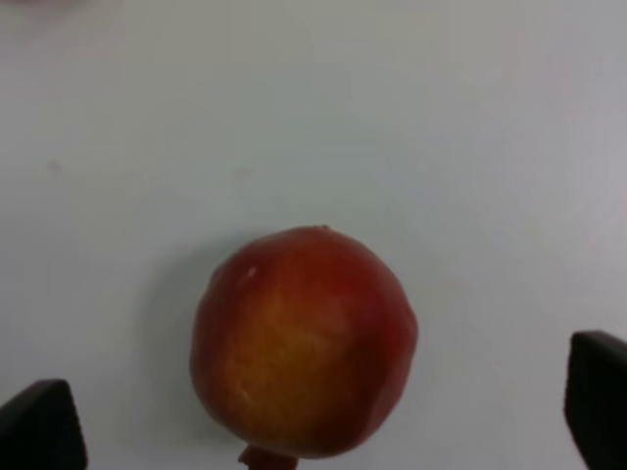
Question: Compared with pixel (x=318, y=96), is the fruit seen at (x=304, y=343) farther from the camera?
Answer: No

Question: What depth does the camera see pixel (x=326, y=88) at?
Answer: Its depth is about 24.3 cm.

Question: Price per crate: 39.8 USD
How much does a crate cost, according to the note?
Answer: A crate costs 39.8 USD.

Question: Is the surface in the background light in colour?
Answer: Yes, it's pale grey.

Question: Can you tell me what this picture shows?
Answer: A shiny, round, reddish-orange object that looks like a fruit sits on a pale, smooth surface, with dark gripper tips at the lower left and right edges.

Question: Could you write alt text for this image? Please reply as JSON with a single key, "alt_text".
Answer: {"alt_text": "A glossy red and orange fruit-like object on a pale grey surface, with dark gripper tips at either side."}

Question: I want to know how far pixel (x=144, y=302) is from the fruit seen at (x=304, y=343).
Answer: approx 10.0 cm

